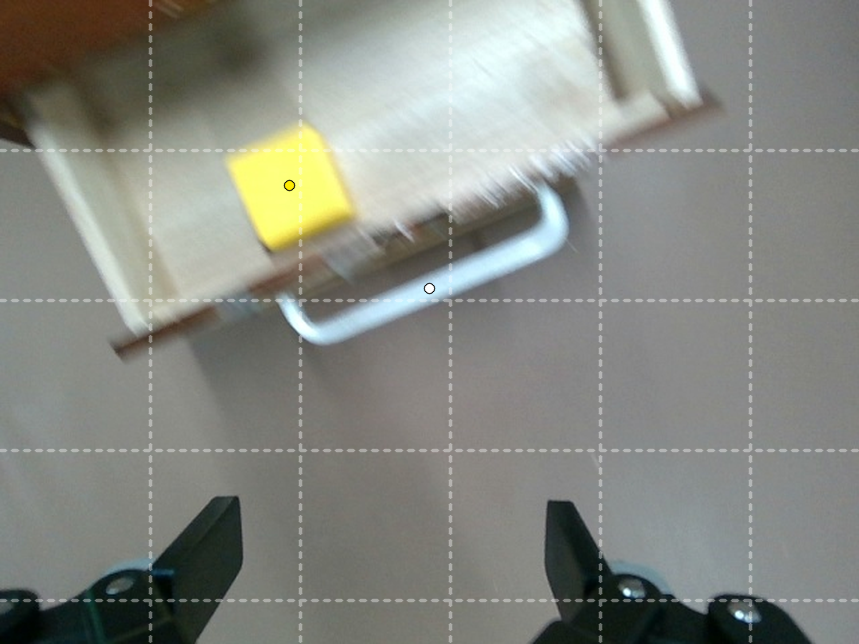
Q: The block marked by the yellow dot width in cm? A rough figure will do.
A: 5
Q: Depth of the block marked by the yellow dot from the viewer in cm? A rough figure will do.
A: 27
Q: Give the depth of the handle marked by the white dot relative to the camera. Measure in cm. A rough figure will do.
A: 29
